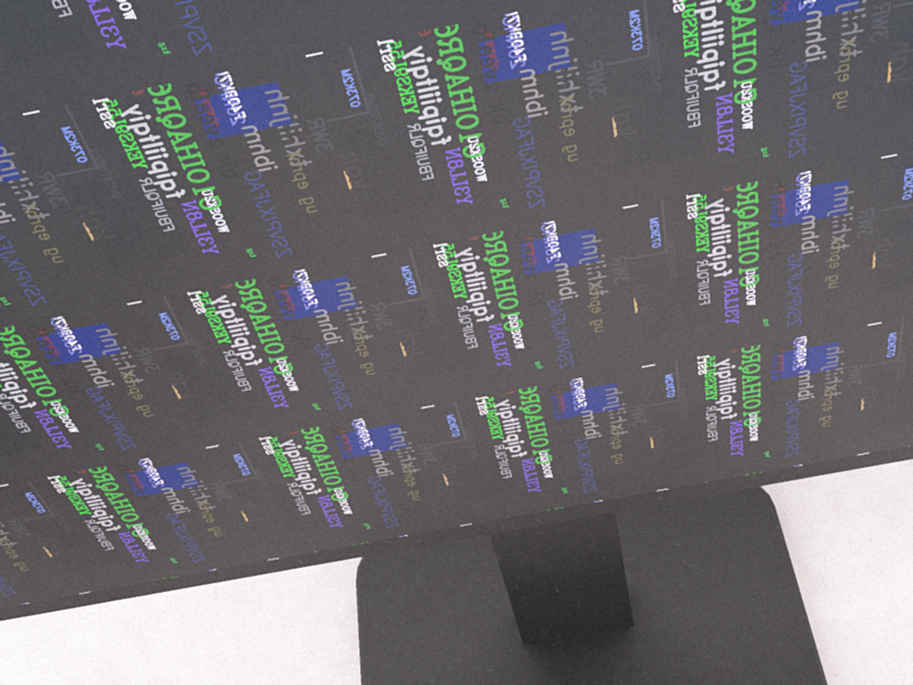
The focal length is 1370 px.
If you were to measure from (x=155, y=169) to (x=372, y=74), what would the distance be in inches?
2.85

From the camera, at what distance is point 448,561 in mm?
709

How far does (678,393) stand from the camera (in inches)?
20.19

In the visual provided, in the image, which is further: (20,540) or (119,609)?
(119,609)

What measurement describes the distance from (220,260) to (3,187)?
2.76 inches

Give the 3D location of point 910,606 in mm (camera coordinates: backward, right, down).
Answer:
(-658, 219, 127)

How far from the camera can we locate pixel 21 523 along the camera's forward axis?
536 mm

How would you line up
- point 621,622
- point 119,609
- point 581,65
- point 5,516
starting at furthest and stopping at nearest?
point 119,609, point 621,622, point 5,516, point 581,65

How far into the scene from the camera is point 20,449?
19.74 inches

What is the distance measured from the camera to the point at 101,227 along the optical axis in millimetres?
422

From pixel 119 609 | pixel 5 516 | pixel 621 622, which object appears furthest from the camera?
pixel 119 609

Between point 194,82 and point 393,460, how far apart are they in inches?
7.61

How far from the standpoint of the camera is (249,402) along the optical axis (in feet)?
1.618

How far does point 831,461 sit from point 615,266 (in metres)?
0.160

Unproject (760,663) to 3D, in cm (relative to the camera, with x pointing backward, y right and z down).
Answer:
(-64.3, 14.3, 15.1)

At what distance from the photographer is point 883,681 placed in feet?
2.090

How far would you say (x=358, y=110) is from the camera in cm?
39.6

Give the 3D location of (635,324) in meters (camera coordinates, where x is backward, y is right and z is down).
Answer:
(-0.480, 0.063, -0.006)

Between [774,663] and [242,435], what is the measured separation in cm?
29.0

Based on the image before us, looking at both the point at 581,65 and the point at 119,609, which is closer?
the point at 581,65

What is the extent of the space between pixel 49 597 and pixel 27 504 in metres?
0.069

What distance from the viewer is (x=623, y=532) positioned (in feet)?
2.301

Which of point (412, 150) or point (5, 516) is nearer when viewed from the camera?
point (412, 150)
